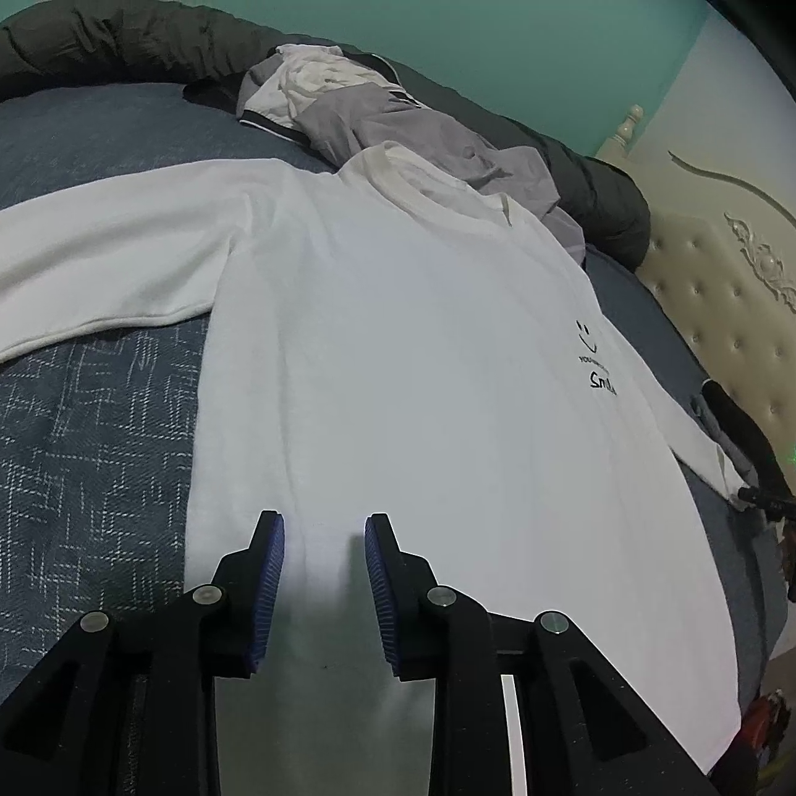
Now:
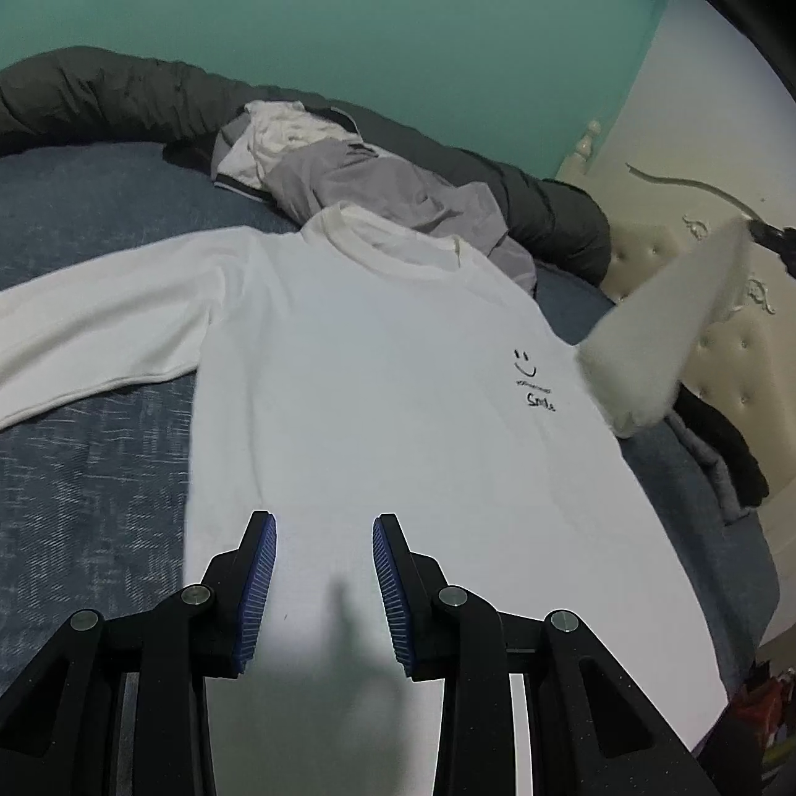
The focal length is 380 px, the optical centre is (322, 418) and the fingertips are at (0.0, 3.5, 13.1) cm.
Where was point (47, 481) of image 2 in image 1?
out of view
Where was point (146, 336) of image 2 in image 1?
[148, 266]
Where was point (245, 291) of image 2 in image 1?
[277, 221]
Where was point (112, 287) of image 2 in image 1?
[110, 209]
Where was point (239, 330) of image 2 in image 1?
[270, 263]
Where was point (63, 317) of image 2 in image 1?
[45, 242]
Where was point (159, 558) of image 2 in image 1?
[147, 573]
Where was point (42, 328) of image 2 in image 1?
[16, 257]
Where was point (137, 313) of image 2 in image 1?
[140, 239]
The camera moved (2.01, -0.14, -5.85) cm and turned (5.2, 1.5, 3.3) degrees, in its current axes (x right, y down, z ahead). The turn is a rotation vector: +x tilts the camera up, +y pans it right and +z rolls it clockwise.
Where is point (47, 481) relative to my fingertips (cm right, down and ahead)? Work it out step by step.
Match in image 1: out of view, so can't triangulate
Depth by eye ≈ 15.0 cm
Right of the camera ≈ -13.6 cm
Down from the camera ≈ 3.1 cm
Offset = (right, down, depth) − fingertips = (-13.6, 3.1, 15.0) − (0.0, 3.5, 13.1) = (-13.6, -0.4, 1.9) cm
Between the fingers? no
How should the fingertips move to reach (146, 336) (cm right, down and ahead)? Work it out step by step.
Match in image 1: (148, 266)
Lens distortion: too large to triangulate
Depth by eye ≈ 22.2 cm
Right of the camera ≈ -11.3 cm
Down from the camera ≈ -5.3 cm
Offset = (right, down, depth) − fingertips = (-11.3, -5.3, 22.2) − (0.0, 3.5, 13.1) = (-11.3, -8.8, 9.1) cm
Between the fingers? no
